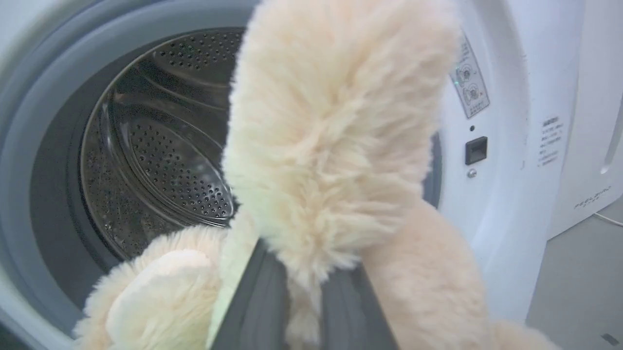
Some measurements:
Q: Of the spot at pixel (x=561, y=286) and the spot at pixel (x=541, y=183), which one is farther from the camera?
A: the spot at pixel (x=561, y=286)
Q: Tell me the distance between the camera and the spot at pixel (x=504, y=43).
A: roughly 170 mm
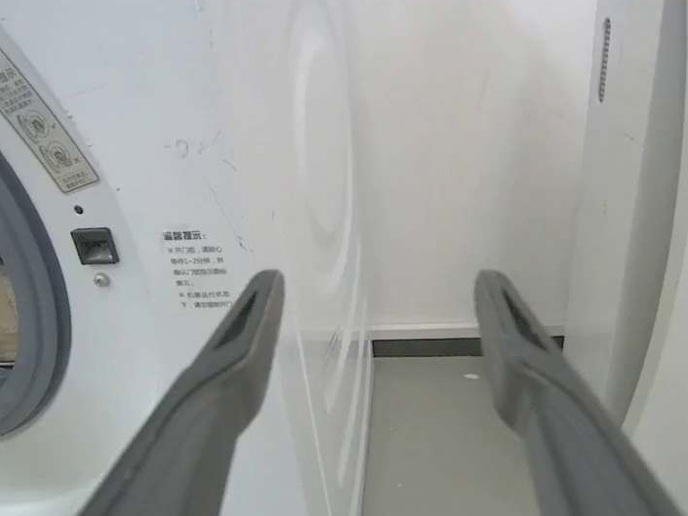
Q: Of the spot at pixel (x=660, y=4) and the spot at pixel (x=476, y=231), which one is farther from the camera?
A: the spot at pixel (x=476, y=231)
Q: Tell me the distance between the camera and the spot at pixel (x=124, y=186).
A: roughly 244 mm
